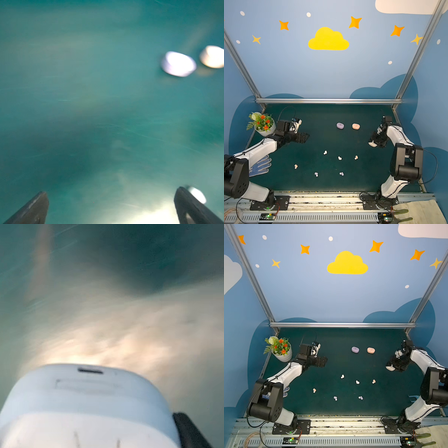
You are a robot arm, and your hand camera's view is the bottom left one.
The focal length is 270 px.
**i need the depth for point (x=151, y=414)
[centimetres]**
around 8.2 centimetres

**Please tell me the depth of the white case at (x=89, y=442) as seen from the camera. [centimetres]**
around 7.9 centimetres

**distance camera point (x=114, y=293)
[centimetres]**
around 14.1 centimetres

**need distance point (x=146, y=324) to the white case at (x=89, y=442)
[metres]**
around 0.078 metres

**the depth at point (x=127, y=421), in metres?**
around 0.077 metres

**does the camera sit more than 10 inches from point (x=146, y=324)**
no

